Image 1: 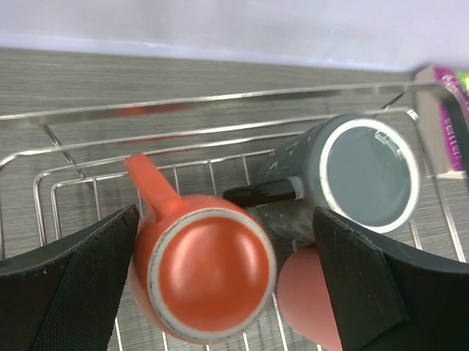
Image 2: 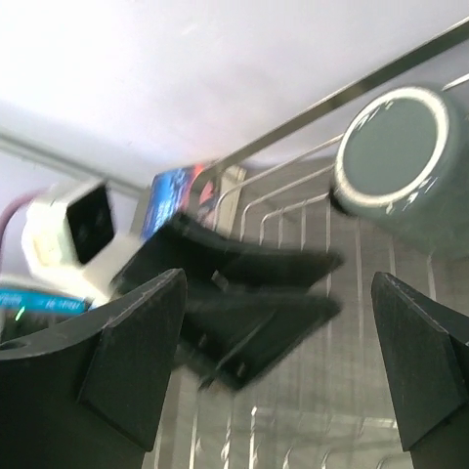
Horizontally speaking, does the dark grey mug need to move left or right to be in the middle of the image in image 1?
Left
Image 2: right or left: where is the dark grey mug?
Right
